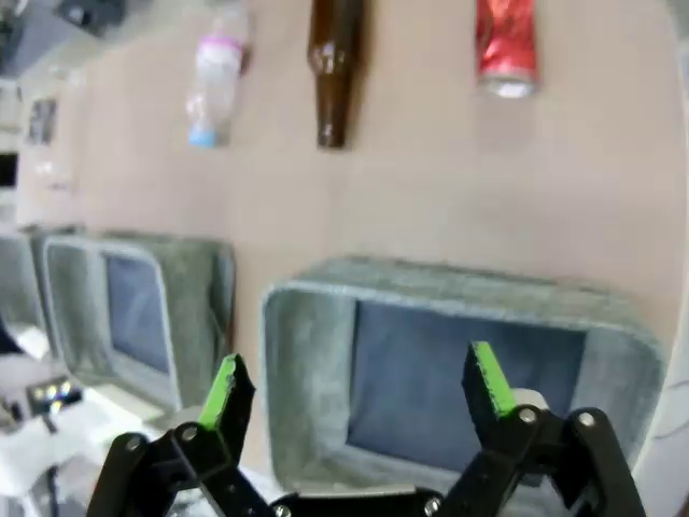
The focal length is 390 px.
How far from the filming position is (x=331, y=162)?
1.210ft

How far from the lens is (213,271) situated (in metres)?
0.406

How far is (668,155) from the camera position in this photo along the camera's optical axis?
0.240 m

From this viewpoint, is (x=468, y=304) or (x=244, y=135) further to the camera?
(x=244, y=135)

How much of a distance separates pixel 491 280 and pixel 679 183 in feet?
0.634

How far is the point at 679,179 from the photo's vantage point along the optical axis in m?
0.237

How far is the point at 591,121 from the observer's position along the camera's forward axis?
0.267 metres

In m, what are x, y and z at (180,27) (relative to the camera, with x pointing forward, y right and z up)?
(0.448, -0.231, 0.336)

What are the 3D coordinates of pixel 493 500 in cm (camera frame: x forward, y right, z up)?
(7.0, 3.2, -5.0)

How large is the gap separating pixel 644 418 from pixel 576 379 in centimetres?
9.6

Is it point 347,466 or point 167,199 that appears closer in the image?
point 347,466

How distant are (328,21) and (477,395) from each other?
1.072 ft

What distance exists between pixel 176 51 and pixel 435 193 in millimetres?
408

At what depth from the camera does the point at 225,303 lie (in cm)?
42.0

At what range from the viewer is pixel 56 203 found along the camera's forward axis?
61.8 centimetres

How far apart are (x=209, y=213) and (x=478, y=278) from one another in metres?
0.305

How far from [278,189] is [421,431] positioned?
279 mm

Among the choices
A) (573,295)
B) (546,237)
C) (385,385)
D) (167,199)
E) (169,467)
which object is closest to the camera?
(169,467)

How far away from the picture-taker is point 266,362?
30.1 cm

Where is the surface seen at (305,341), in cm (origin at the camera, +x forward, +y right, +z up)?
(34.8, -3.5, -6.8)

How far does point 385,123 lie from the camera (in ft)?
1.126

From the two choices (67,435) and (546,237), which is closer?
(546,237)

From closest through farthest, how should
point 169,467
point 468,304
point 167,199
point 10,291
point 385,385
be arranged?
point 169,467 → point 468,304 → point 385,385 → point 167,199 → point 10,291
